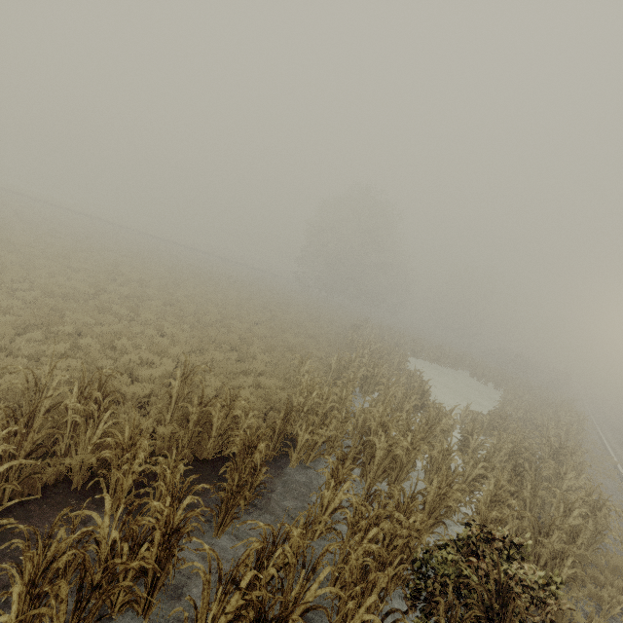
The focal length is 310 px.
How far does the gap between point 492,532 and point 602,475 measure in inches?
638

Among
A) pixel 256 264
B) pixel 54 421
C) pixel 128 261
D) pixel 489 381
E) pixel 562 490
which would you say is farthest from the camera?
pixel 256 264

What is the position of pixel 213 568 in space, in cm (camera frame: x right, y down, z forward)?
(-156, 408, 495)

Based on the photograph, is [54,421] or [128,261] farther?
[128,261]

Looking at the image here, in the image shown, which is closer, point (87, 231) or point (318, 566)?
point (318, 566)

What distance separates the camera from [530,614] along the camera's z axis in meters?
4.35

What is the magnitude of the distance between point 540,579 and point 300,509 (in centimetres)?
423

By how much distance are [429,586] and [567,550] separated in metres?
3.26

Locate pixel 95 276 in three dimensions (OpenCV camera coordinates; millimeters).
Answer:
(-11216, -1798, 16203)

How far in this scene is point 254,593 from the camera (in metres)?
3.43

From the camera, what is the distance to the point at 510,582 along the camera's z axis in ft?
14.3

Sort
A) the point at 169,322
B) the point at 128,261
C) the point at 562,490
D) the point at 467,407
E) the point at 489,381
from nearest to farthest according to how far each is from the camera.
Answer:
the point at 562,490
the point at 169,322
the point at 467,407
the point at 128,261
the point at 489,381

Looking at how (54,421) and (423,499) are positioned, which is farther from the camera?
(423,499)

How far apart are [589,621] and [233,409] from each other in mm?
8380

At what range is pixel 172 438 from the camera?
674 centimetres

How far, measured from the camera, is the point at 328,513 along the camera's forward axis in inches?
234

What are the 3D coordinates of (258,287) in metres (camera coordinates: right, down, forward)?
(-5.76, -2.59, 33.84)

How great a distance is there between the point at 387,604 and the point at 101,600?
13.7 ft

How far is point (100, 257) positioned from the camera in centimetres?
2098
